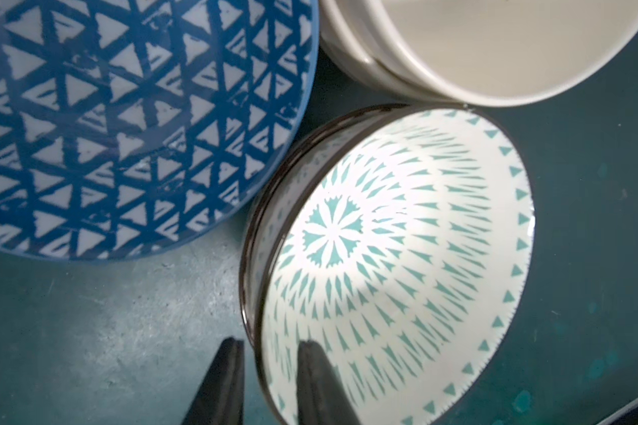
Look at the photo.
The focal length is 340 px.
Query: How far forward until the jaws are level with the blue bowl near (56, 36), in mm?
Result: 63 millimetres along the approach axis.
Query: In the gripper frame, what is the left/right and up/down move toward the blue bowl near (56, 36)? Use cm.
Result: It's 7.5 centimetres to the left and 7.3 centimetres up in the gripper's frame.
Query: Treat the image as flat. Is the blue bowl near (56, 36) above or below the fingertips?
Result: In the image, the blue bowl near (56, 36) is above the fingertips.
